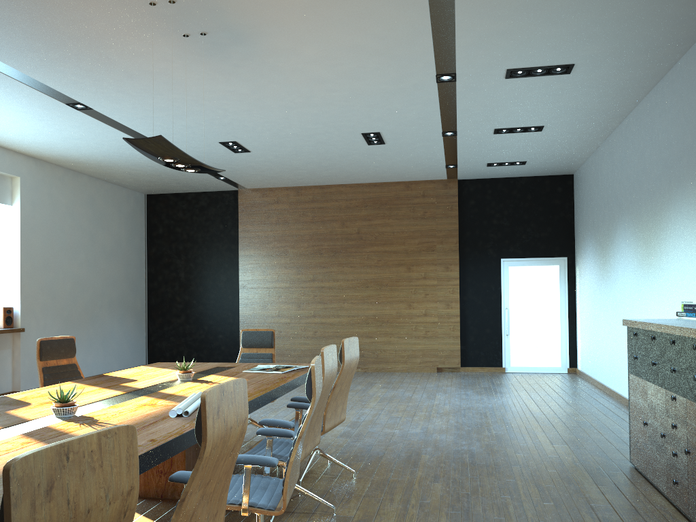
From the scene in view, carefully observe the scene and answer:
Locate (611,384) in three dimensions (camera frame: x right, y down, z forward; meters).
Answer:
(3.80, 1.38, 8.68)

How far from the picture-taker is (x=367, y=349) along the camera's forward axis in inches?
465

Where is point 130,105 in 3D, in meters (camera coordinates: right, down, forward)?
(-2.52, -2.13, 6.98)

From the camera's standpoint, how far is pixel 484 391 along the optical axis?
9.21 m

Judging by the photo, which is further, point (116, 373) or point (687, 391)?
point (116, 373)

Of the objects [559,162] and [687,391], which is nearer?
[687,391]

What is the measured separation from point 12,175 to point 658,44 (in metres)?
8.62

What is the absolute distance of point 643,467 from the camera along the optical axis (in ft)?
15.5

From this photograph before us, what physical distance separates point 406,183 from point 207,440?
1010 cm

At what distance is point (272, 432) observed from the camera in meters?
3.48

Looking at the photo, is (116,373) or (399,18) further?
(116,373)

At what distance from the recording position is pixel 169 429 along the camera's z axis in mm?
2980

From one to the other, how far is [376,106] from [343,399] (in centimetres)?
377

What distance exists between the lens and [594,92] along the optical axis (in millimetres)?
6753

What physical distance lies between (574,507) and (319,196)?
349 inches

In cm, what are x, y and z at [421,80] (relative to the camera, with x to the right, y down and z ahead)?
(77, -218, 631)

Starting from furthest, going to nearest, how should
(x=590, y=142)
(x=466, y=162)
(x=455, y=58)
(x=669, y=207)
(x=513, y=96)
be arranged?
1. (x=466, y=162)
2. (x=590, y=142)
3. (x=513, y=96)
4. (x=669, y=207)
5. (x=455, y=58)

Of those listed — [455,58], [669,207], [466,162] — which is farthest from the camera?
[466,162]

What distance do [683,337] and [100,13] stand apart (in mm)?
4882

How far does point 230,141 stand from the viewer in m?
8.64

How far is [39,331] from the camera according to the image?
953cm

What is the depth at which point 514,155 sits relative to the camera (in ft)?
31.8

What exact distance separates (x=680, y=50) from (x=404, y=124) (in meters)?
3.27
